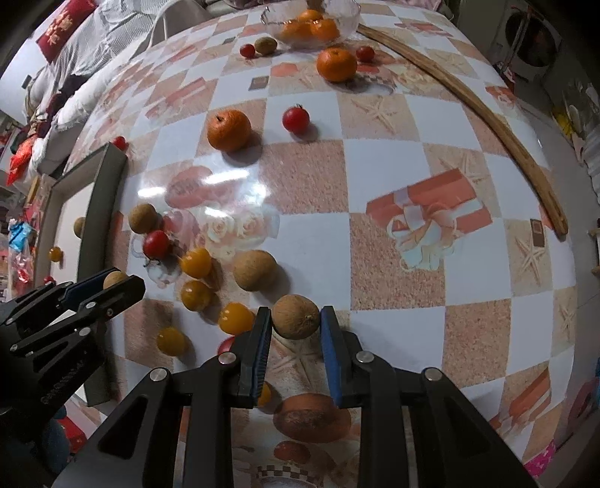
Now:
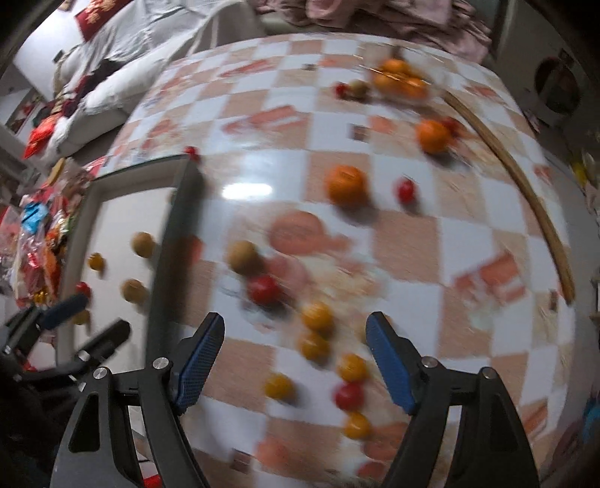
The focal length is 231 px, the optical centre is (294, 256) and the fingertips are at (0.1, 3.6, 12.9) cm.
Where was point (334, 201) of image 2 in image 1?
[216, 148]
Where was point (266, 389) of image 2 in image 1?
[160, 346]
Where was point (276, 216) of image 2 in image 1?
[173, 175]
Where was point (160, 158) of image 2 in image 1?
[93, 153]
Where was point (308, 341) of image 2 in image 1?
[186, 288]
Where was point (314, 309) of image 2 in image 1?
[189, 253]
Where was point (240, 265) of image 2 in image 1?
[135, 226]
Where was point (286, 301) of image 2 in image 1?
[179, 253]
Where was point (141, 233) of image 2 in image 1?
[79, 218]
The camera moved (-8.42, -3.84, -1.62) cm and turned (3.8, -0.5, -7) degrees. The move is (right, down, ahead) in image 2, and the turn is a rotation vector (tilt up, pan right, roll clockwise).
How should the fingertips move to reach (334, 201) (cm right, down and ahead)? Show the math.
Match in image 1: (216, 148)
Lens distortion: too large to triangulate
Depth by eye: about 18.5 cm
Right of the camera = (x - centre x) * depth / focal length = (334 - 294) * 18.5 / 231 = 3.2 cm
Down from the camera = (y - centre y) * depth / focal length = (201 - 256) * 18.5 / 231 = -4.4 cm
Offset = (right, down, depth) - fingertips = (3.2, -4.4, 18.5) - (0.1, 3.6, 12.9) = (3.1, -8.0, 5.6) cm
Between the fingers? no
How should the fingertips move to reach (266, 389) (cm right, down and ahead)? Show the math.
Match in image 1: (160, 346)
Lens distortion: too large to triangulate
Depth by eye: about 14.9 cm
Right of the camera: about -2.1 cm
Down from the camera: about 9.8 cm
Offset = (right, down, depth) - fingertips = (-2.1, 9.8, 14.9) - (0.1, 3.6, 12.9) = (-2.2, 6.2, 2.0) cm
Between the fingers? no
